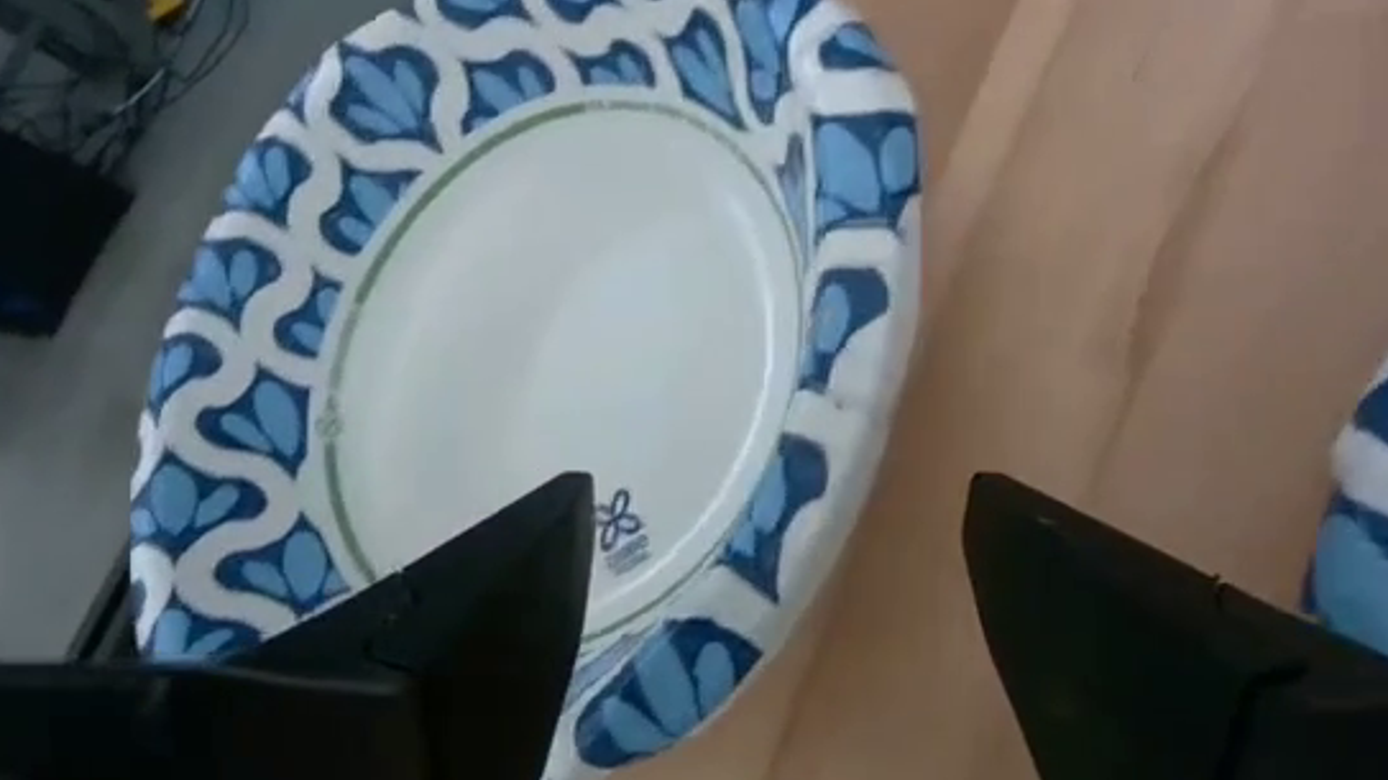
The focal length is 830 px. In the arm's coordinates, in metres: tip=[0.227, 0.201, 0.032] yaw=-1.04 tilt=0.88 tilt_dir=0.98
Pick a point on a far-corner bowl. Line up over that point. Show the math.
Far-corner bowl: at (548, 305)
Spot straight below the gripper: (794, 514)
Error right in the picture ≈ -0.079 m
Error up in the picture ≈ 0.069 m
Picture right, in the arm's axes = (cos(yaw), sin(yaw)) = (cos(-1.04), sin(-1.04)) = (0.506, -0.862)
Picture up, in the arm's axes = (-sin(yaw), cos(yaw)) = (0.862, 0.506)
Move = error right · picture right + error up · picture up = -0.079 · (0.506, -0.862) + 0.069 · (0.862, 0.506) = (0.020, 0.103) m
Target = tip + move = (0.227, 0.201) + (0.020, 0.103) = (0.247, 0.304) m
Distance to move = √(0.020² + 0.103²) = 0.105 m
Lined up to begin with (within 0.02 m)? 0.105 ≥ 0.02, so no
